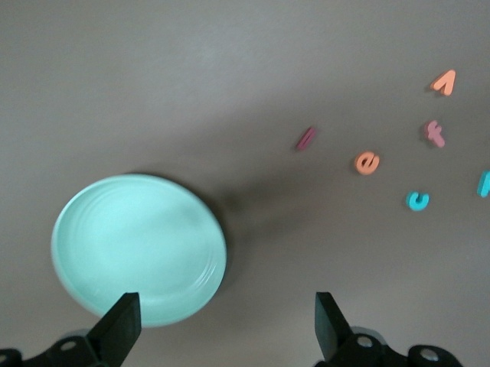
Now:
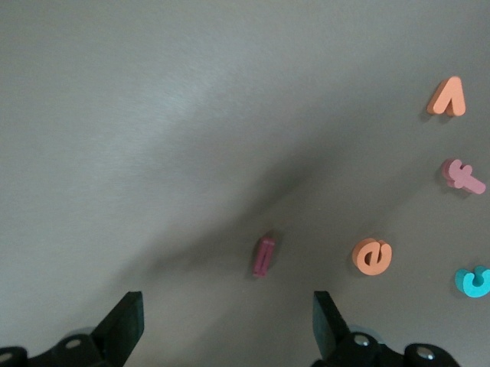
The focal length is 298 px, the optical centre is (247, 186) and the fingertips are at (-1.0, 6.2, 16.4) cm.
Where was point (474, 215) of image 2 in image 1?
[432, 160]
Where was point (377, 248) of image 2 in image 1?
[371, 157]
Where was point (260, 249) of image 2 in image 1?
[306, 133]
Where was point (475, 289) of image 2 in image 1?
[416, 204]
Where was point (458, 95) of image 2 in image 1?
[451, 81]
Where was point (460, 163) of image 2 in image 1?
[436, 123]
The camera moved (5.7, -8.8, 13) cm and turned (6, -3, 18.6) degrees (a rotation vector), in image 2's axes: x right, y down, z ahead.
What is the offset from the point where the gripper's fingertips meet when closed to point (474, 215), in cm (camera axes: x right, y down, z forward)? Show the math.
Same point in image 1: (432, 160)
Lens distortion: small
With the camera's turn undone = (432, 160) rotated by (-6, 3, -18.6) degrees = (438, 129)
Parallax in y = 129 - 215 = -86 px
Pixels from centre = 129 - 186 = -57 px
Depth = (focal length * move down - pixels from centre * move ahead) / parallax = (298 * (-8.8) - (-57) * 13) / (-86) = (-2622.4 - (-741)) / (-86) = -1881.4 / (-86) = 21.9 cm
Right of the camera: about 16.9 cm
Down from the camera: about 2.1 cm
From the fingertips = (right, down, depth) - fingertips = (16.9, 2.1, 21.9) - (-1.0, 6.2, 16.4) = (17.9, -4.1, 5.5) cm
Between the fingers? no
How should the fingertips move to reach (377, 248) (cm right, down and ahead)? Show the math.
Same point in image 1: (371, 157)
Lens distortion: small
With the camera's turn undone = (371, 157) rotated by (-6, 3, -18.6) degrees = (377, 147)
Parallax in y = 147 - 248 = -101 px
Pixels from centre = 147 - 186 = -39 px
Depth = (focal length * move down - pixels from centre * move ahead) / parallax = (298 * (-8.8) - (-39) * 13) / (-101) = (-2622.4 - (-507)) / (-101) = -2115.4 / (-101) = 20.9 cm
Right of the camera = (x - centre x) * depth / focal length = (377 - 247) * 20.9 / 298 = 9.1 cm
Down from the camera = (y - centre y) * depth / focal length = (248 - 186) * 20.9 / 298 = 4.3 cm
From the fingertips = (right, down, depth) - fingertips = (9.1, 4.3, 20.9) - (-1.0, 6.2, 16.4) = (10.1, -1.9, 4.5) cm
Between the fingers? no
